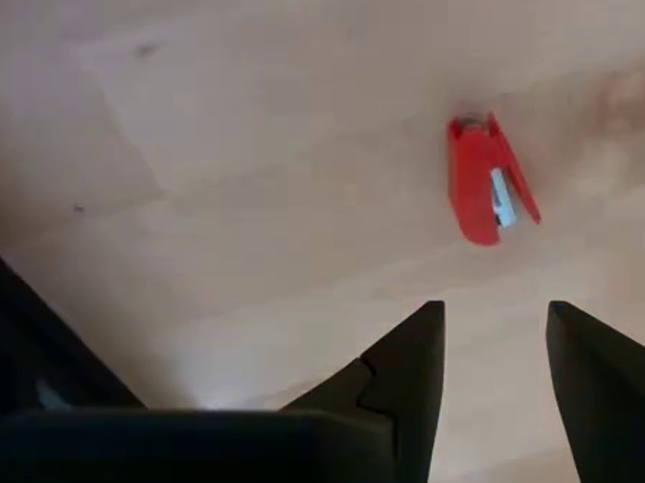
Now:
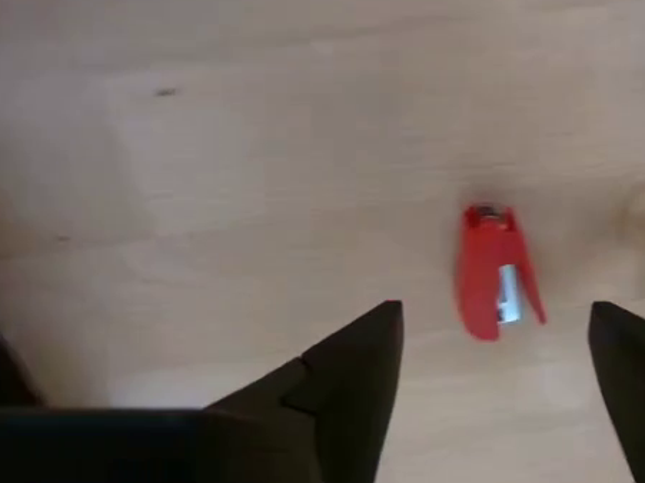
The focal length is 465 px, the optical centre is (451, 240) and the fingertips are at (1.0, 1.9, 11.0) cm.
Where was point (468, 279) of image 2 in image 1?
[461, 189]
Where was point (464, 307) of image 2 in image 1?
[461, 217]
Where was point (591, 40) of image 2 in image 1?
out of view
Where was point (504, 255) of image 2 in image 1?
[491, 160]
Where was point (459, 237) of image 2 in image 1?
[446, 150]
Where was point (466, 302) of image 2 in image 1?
[463, 211]
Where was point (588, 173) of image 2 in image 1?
[562, 68]
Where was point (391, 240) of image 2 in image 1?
[382, 163]
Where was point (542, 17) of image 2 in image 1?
out of view
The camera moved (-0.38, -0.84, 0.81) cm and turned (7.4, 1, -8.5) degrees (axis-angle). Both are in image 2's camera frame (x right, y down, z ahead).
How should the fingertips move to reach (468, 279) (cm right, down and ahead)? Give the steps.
In image 1: (461, 189)
Lens distortion: small
Corrected for the turn = (461, 189) rotated by (-7.4, -1, 8.5) degrees = (456, 250)
Parallax in y = 250 − 279 = -29 px
Pixels from centre = 250 − 240 = 10 px
Depth = (focal length × move down − pixels from centre × move ahead) ÷ parallax = (465 × (-0.84) − 10 × 0.81) ÷ (-29) = (-390.6 − 8.1) ÷ (-29) = -398.7 ÷ (-29) = 13.7 cm
Right of the camera = (x − centre x) × depth ÷ focal length = (468 − 451) × 13.7 ÷ 465 = 0.5 cm
Down from the camera = (y − centre y) × depth ÷ focal length = (279 − 240) × 13.7 ÷ 465 = 1.1 cm
Offset = (right, down, depth) − fingertips = (0.5, 1.1, 13.7) − (1.0, 1.9, 11.0) = (-0.5, -0.8, 2.7) cm
Between the fingers? no
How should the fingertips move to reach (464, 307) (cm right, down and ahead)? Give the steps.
In image 1: (461, 217)
Lens distortion: small
Corrected for the turn = (461, 217) rotated by (-7.4, -1, 8.5) degrees = (452, 278)
Parallax in y = 278 − 307 = -29 px
Pixels from centre = 278 − 240 = 38 px
Depth = (focal length × move down − pixels from centre × move ahead) ÷ parallax = (465 × (-0.84) − 38 × 0.81) ÷ (-29) = (-390.6 − 30.78) ÷ (-29) = -421.38 ÷ (-29) = 14.5 cm
Right of the camera = (x − centre x) × depth ÷ focal length = (464 − 451) × 14.5 ÷ 465 = 0.4 cm
Down from the camera = (y − centre y) × depth ÷ focal length = (307 − 240) × 14.5 ÷ 465 = 2.1 cm
Offset = (right, down, depth) − fingertips = (0.4, 2.1, 14.5) − (1.0, 1.9, 11.0) = (-0.6, 0.2, 3.5) cm
Between the fingers? no
